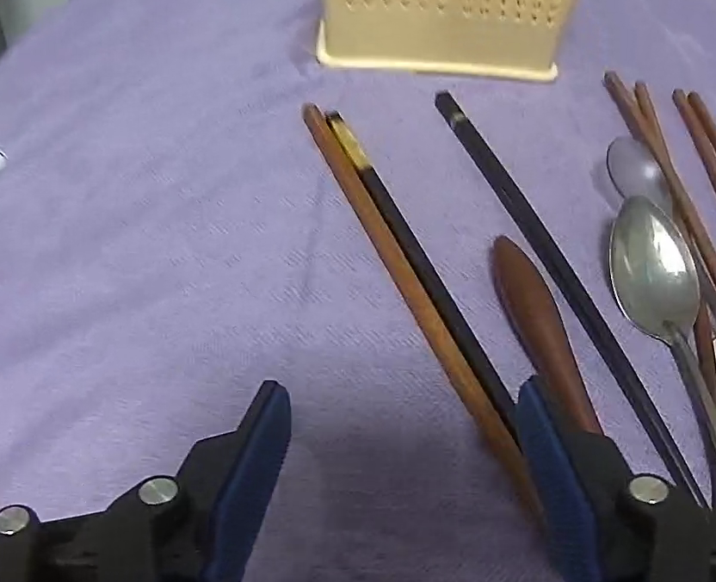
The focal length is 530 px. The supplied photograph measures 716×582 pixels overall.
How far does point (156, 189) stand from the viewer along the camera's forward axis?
0.650 feet

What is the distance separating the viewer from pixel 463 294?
17.5 cm

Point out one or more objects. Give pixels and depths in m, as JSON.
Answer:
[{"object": "metal spoon", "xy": [653, 271], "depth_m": 0.164}, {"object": "wooden-handled knife", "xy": [541, 314], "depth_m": 0.161}, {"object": "pale plastic spoon", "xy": [636, 172], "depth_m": 0.198}, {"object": "black chopstick", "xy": [423, 262], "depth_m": 0.178}, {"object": "worktop", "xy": [145, 194], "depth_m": 0.197}]

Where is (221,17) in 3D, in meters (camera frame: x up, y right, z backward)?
(0.166, -0.087, -0.287)

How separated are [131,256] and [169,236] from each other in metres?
0.016

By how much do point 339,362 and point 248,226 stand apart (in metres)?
0.064

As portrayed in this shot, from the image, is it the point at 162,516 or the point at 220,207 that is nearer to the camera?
the point at 162,516

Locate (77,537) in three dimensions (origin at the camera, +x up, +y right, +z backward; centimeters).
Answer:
(-4.2, -4.8, -7.4)

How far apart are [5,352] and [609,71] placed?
32.2cm

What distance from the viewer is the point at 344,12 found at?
0.230 metres

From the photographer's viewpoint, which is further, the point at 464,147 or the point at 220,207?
the point at 464,147

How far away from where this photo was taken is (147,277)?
173 mm

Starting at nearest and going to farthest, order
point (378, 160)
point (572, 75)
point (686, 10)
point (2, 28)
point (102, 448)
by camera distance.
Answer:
point (102, 448) → point (378, 160) → point (572, 75) → point (686, 10) → point (2, 28)

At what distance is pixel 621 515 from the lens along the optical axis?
71mm

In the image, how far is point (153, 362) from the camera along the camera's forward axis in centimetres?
15.5

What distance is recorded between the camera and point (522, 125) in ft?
0.764

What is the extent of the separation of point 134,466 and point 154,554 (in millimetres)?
78

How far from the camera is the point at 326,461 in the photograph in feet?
0.459
